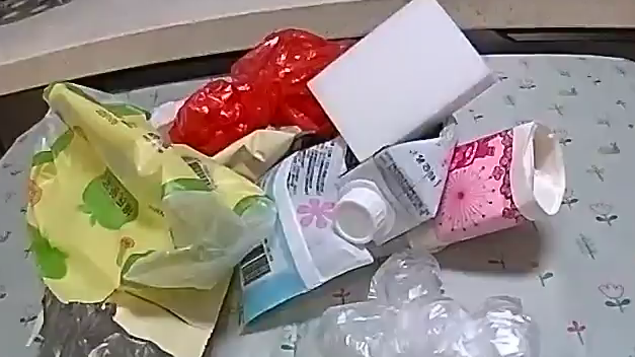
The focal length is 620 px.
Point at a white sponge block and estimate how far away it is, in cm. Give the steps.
Location: (416, 65)
Endpoints: (337, 127), (463, 33)
Size in the image = √((463 − 337)² + (127 − 33)²) = 157 px
Physical size ≈ 9.8 cm
Distance = focal length × physical size ÷ size in the image = 620 × 9.8 ÷ 157 = 38.7 cm
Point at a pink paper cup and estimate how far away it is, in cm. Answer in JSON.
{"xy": [505, 180], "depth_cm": 33.0}
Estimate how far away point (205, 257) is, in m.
0.31
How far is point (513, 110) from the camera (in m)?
0.50
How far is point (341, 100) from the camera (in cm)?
38.4
